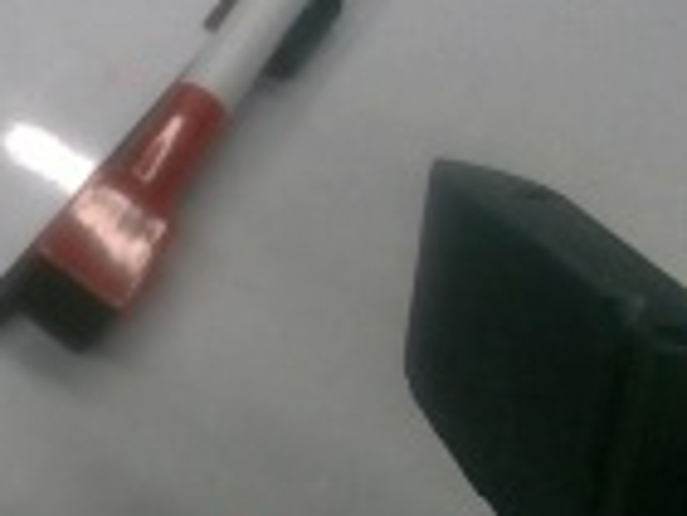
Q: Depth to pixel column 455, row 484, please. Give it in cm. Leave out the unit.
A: 15
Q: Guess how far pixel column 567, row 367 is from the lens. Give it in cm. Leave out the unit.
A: 9
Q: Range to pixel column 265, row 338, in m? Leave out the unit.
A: 0.16
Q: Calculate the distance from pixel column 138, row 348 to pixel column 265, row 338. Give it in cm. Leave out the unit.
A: 2
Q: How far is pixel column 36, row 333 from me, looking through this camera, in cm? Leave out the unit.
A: 16
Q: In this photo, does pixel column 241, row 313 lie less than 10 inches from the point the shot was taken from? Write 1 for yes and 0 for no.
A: 1
